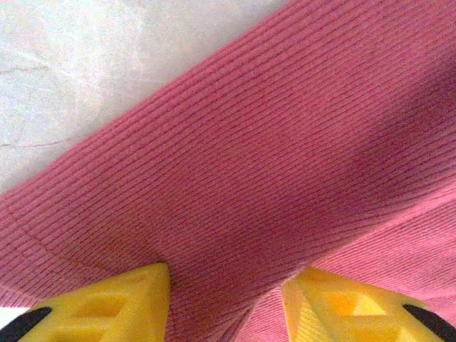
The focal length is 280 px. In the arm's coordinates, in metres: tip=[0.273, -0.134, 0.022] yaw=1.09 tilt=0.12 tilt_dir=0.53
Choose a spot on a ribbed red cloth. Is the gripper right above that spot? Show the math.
Ribbed red cloth: at (300, 149)
Going straight down, the gripper lands at: (226, 277)
Error right in the picture ≈ 0.020 m
Error up in the picture ≈ 0.044 m
Picture right, in the arm's axes = (cos(yaw), sin(yaw)) = (cos(1.09), sin(1.09)) = (0.462, 0.887)
Picture up, in the arm's axes = (-sin(yaw), cos(yaw)) = (-0.887, 0.462)
Move = error right × picture right + error up × picture up = 0.020 × (0.462, 0.887) + 0.044 × (-0.887, 0.462) = (-0.030, 0.038) m
Goal = tip + move = (0.273, -0.134) + (-0.030, 0.038) = (0.243, -0.096) m
Length of the move = √((-0.030)² + 0.038²) = 0.048 m
Lined up (within 0.02 m)? 0.048 ≥ 0.02, so no
